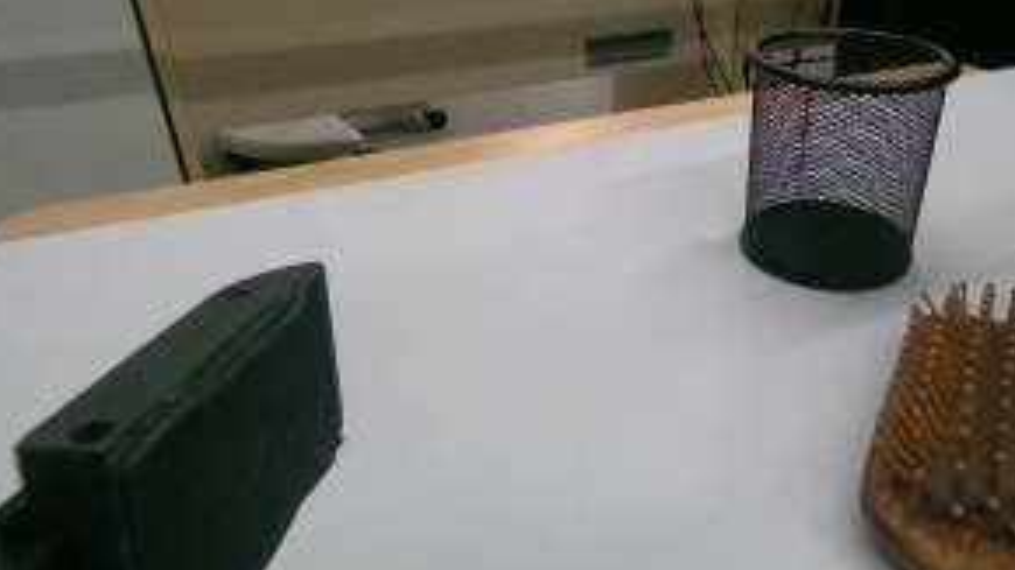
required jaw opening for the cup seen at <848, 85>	75 millimetres
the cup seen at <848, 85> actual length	124 millimetres
